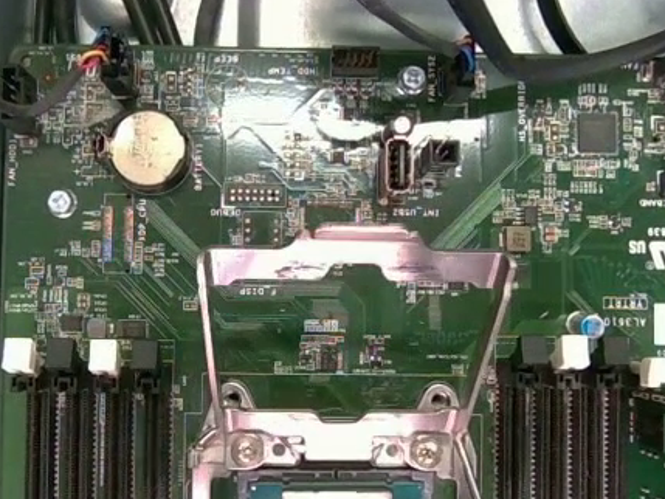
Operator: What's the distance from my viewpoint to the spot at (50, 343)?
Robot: 144 mm from the camera.
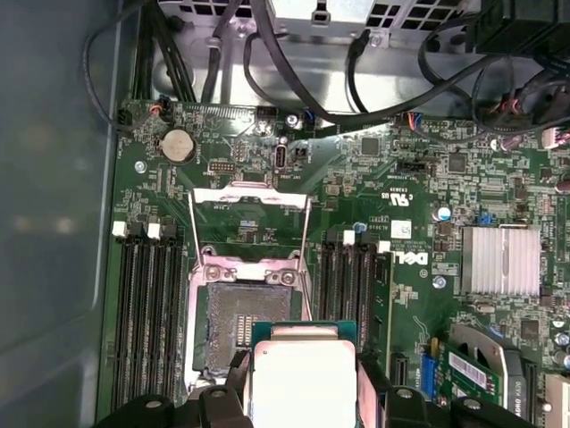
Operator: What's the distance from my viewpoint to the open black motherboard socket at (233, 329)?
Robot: 219 mm from the camera.
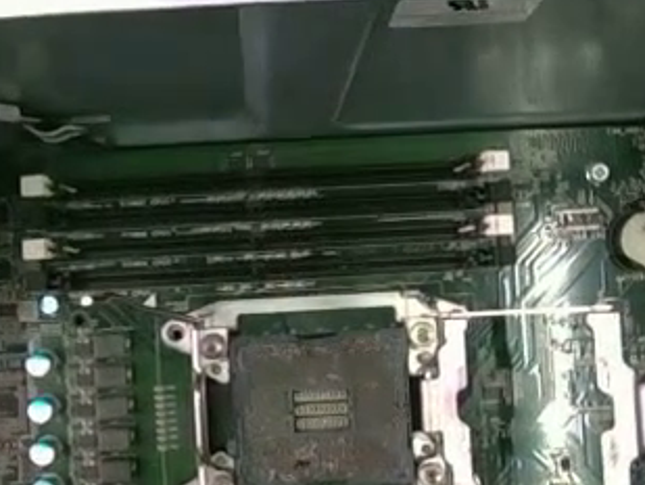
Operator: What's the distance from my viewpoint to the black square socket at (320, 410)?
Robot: 273 mm from the camera.
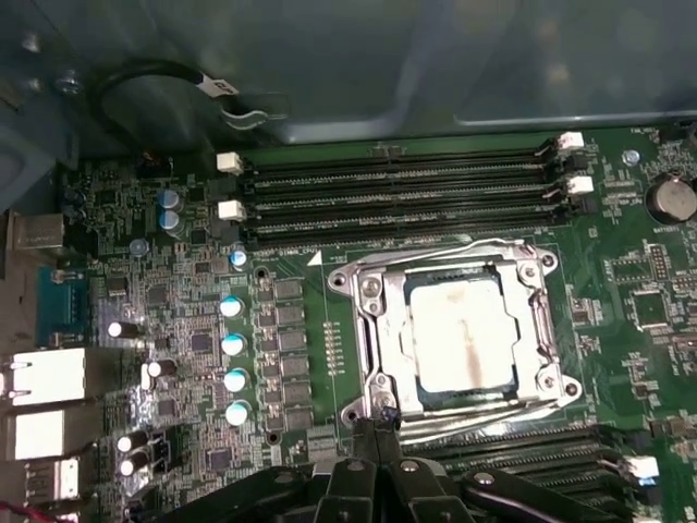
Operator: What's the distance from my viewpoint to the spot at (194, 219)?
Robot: 186 mm from the camera.
